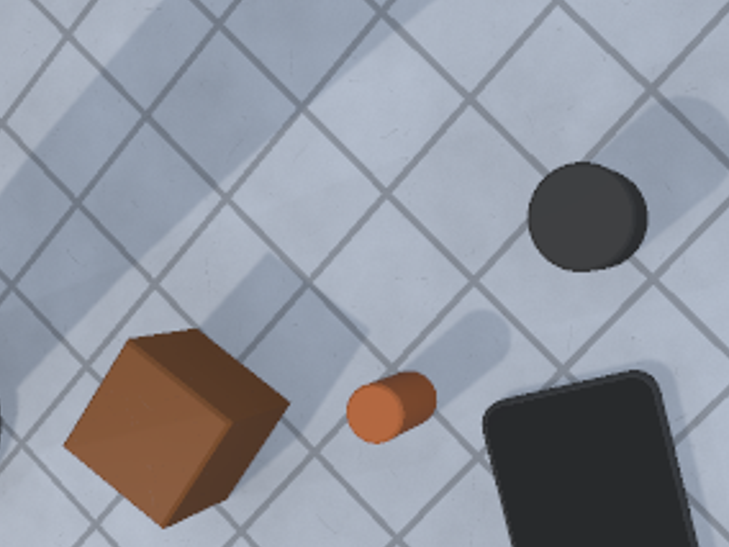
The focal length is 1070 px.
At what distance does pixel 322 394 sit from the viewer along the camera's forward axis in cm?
44.0

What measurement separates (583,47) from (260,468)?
0.21 meters

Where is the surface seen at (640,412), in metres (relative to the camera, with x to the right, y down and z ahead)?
(0.102, 0.051, 0.385)

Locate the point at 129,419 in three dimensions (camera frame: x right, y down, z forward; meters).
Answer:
(-0.086, 0.055, 0.413)

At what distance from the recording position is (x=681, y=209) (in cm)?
38.5

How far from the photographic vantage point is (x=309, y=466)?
0.44m

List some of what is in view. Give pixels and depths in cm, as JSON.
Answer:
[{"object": "cube", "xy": [175, 425], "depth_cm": 40.6}, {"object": "cylinder", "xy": [586, 217], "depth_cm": 36.0}]

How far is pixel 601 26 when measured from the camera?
0.39 meters

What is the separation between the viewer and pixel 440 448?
1.386 feet

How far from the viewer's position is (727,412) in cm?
38.1

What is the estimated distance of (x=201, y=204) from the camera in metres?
0.46

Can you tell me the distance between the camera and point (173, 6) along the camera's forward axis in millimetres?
459
